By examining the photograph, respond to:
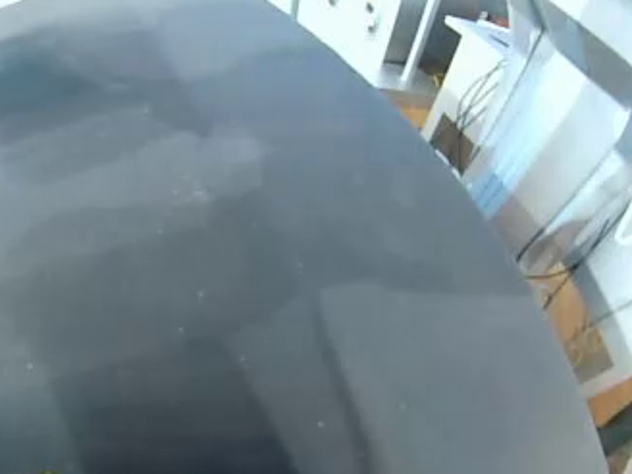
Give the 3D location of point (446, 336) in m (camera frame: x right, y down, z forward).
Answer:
(0.133, 0.090, 0.385)

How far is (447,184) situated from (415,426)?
32.4 centimetres

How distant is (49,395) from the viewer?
25.4 cm

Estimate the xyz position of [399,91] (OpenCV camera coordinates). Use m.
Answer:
(0.488, -0.799, 2.115)

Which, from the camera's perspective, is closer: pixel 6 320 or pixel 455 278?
pixel 6 320

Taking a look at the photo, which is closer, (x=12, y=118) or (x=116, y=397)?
(x=116, y=397)

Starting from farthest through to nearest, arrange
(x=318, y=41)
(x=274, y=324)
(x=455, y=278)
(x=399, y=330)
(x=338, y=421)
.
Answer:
(x=318, y=41) → (x=455, y=278) → (x=399, y=330) → (x=274, y=324) → (x=338, y=421)

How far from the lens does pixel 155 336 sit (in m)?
0.309

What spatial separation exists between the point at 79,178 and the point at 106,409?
0.866ft

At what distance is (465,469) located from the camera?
309 millimetres

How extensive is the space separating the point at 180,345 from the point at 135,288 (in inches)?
2.73

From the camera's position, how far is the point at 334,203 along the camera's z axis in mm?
451

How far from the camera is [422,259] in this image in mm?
436

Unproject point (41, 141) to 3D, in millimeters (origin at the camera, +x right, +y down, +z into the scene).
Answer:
(-329, -140, 423)

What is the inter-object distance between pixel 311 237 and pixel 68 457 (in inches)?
11.83

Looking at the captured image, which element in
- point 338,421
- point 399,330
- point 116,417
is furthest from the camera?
point 399,330

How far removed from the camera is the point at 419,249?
1.451ft

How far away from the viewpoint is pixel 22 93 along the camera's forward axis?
1.582 ft

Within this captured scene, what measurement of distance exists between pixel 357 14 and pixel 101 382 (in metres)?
3.299

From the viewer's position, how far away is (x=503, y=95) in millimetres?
810

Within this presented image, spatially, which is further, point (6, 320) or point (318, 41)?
point (318, 41)

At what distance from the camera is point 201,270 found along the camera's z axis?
35.8 cm

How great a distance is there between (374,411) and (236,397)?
118 mm
